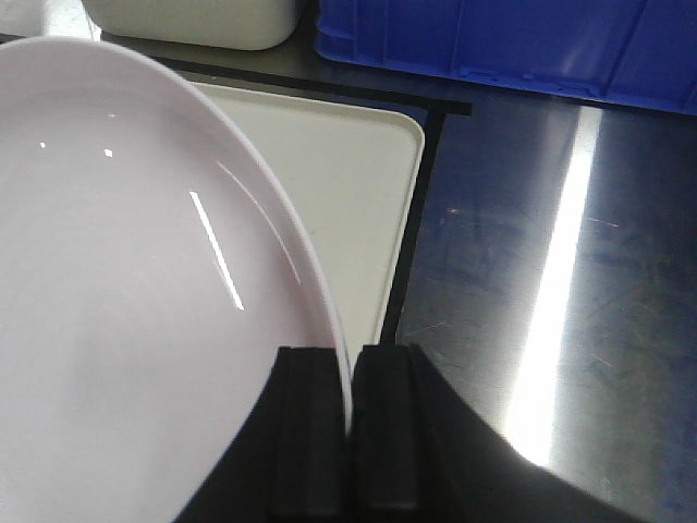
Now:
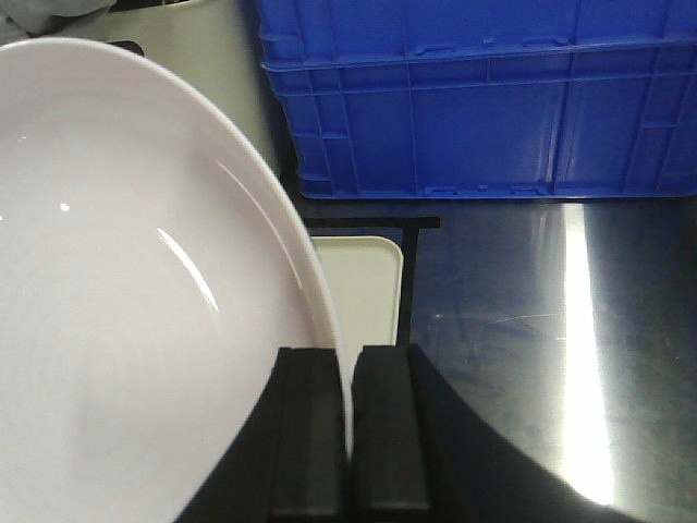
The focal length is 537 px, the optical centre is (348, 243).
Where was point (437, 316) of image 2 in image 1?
[452, 211]
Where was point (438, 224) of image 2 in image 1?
[468, 112]
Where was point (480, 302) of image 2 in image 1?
[503, 203]
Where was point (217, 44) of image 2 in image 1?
out of view
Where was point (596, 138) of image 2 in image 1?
[674, 37]
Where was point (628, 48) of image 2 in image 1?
out of view
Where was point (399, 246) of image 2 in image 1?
[422, 128]
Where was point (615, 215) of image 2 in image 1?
[669, 132]
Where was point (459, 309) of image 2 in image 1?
[477, 207]
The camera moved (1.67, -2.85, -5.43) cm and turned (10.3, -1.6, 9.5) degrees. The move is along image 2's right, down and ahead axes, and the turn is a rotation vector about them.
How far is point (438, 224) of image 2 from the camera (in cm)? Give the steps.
Same point in image 1: (468, 112)
Lens distortion: small
With the camera's turn undone = (468, 112) rotated by (-10.3, 1.6, -9.5) degrees = (465, 191)
Shift in y = 191 - 224 = -33 px
Pixels from centre = 191 - 243 = -52 px
Depth = (focal length * move down - pixels from centre * move ahead) / shift = (537 * (-2.85) - (-52) * (-5.43)) / (-33) = (-1530.45 - 282.36) / (-33) = -1812.81 / (-33) = 54.9 cm
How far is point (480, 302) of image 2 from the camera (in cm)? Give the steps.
Same point in image 1: (503, 203)
Lens distortion: small
With the camera's turn undone = (503, 203) rotated by (-10.3, 1.6, -9.5) degrees = (518, 273)
Shift in x = 518 - 480 = 38 px
Pixels from centre = 518 - 348 = 170 px
Depth = (focal length * move right - pixels from centre * move ahead) / shift = (537 * 1.67 - 170 * (-5.43)) / 38 = (896.79 - (-923.1)) / 38 = 1819.89 / 38 = 47.9 cm
